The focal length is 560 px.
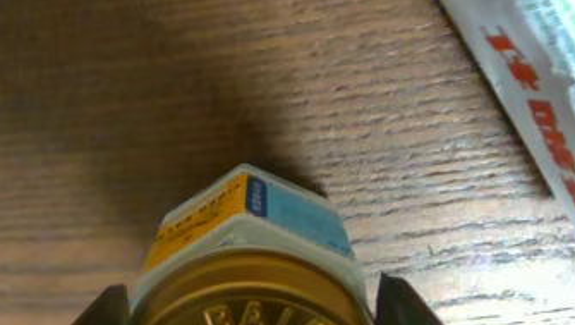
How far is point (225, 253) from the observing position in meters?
0.08

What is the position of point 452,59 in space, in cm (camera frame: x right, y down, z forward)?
(3.5, -2.2, 12.2)

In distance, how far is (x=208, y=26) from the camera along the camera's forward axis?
0.12 meters

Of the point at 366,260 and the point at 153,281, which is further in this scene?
the point at 366,260

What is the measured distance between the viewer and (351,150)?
127 millimetres

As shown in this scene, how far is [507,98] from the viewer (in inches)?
4.59

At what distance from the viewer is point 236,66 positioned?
0.12 m

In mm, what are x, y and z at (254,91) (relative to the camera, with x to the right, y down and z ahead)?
(-7, -16, 122)

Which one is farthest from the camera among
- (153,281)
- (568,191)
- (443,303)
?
(443,303)

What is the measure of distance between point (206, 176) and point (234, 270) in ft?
0.17

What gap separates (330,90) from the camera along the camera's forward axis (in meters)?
0.12

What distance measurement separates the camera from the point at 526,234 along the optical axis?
0.13 meters

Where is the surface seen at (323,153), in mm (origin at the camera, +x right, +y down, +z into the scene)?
(8, -2, 127)

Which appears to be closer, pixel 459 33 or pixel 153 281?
pixel 153 281

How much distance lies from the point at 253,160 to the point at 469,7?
0.06m

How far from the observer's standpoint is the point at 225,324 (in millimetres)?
76

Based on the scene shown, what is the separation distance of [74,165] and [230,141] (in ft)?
0.12

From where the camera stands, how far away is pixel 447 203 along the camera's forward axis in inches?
5.17

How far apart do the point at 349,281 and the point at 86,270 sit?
73 millimetres

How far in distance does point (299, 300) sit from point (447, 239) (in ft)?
0.22

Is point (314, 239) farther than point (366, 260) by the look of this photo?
No

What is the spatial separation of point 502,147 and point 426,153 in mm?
16

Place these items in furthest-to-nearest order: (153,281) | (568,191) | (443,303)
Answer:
(443,303) → (568,191) → (153,281)
